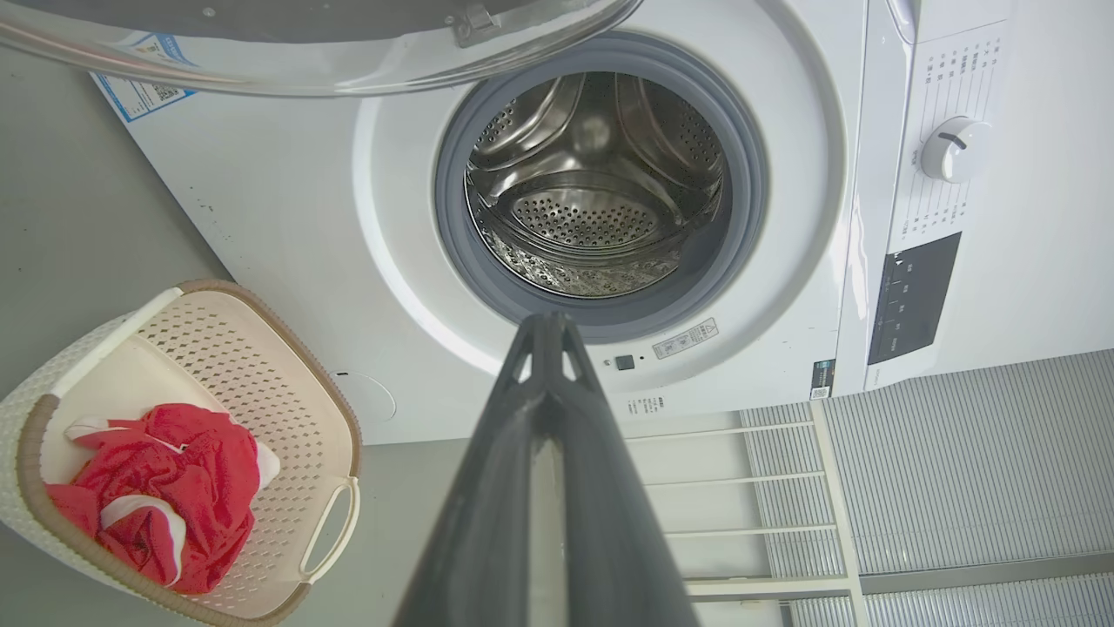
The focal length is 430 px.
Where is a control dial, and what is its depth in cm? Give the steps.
Location: (954, 149)
Edges: (946, 181), (962, 116)
Apparent size = √((962 - 946)² + (181 - 116)²) = 67 px
Real size ≈ 5.8 cm
Distance = focal length · real size / apparent size = 430 · 5.8 / 67 = 37.2 cm
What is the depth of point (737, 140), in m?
0.41
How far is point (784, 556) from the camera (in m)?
1.70
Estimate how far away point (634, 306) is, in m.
0.55
